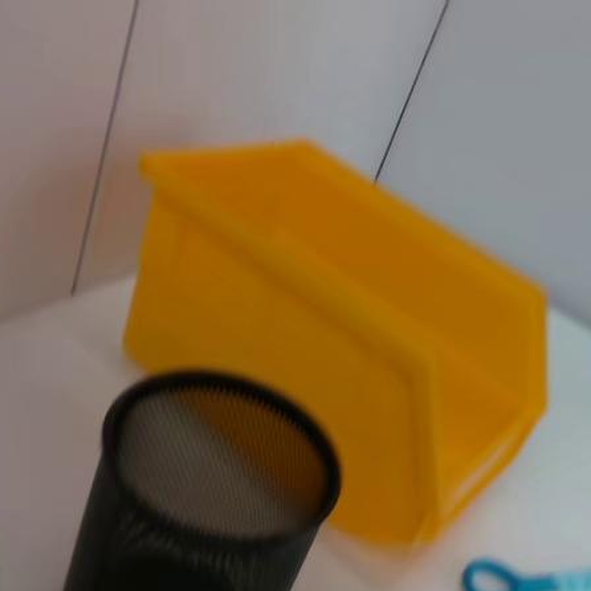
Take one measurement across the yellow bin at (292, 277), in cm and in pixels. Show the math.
Physical span: about 23.9 cm
Edges: (148, 224), (514, 454)
Apparent span = sqrt((514 - 148)^2 + (454 - 224)^2) = 432 px
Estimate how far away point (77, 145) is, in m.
0.44
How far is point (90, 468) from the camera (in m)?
0.39
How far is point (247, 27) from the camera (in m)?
0.51
